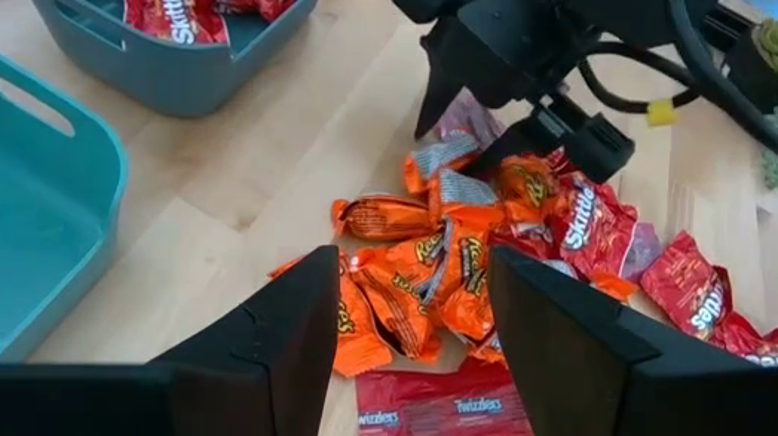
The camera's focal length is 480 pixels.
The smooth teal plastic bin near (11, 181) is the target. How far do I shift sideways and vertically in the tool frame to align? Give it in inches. 8.3 inches left, 1.2 inches down
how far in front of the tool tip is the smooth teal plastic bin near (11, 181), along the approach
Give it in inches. 5.9 inches
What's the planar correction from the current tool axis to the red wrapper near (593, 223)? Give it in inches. 5.9 inches right, 3.5 inches down
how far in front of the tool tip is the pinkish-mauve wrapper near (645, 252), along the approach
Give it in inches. 9.4 inches
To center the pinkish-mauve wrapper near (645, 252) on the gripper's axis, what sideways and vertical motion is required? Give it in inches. 7.9 inches right, 4.7 inches down
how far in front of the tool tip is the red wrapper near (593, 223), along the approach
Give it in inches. 8.8 inches
